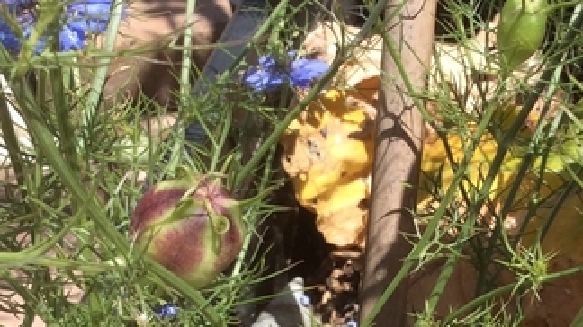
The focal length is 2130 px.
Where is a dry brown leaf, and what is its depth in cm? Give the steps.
Pixel: (333, 162)
Edges: (328, 88), (339, 245)
Size in the image = sqrt((339 - 328)**2 + (245 - 88)**2) = 157 px
True size ~ 5.3 cm
Depth = focal length * true size / size in the image = 2130 * 5.3 / 157 = 71.9 cm
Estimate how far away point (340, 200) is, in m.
0.720
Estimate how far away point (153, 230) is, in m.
0.463
